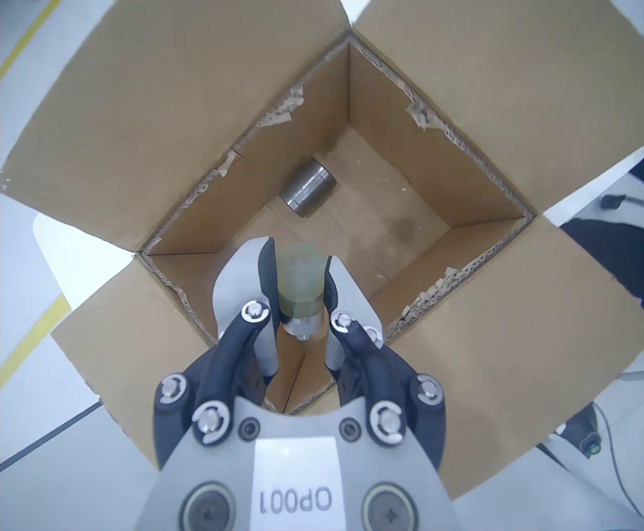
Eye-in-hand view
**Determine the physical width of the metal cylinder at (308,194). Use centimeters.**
Approximately 6.9 cm.

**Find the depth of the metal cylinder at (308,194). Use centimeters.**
Approximately 32.5 cm.

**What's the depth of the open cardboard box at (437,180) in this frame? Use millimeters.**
Approximately 272 mm.

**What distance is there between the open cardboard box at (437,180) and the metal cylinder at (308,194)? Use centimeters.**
Approximately 15.8 cm.

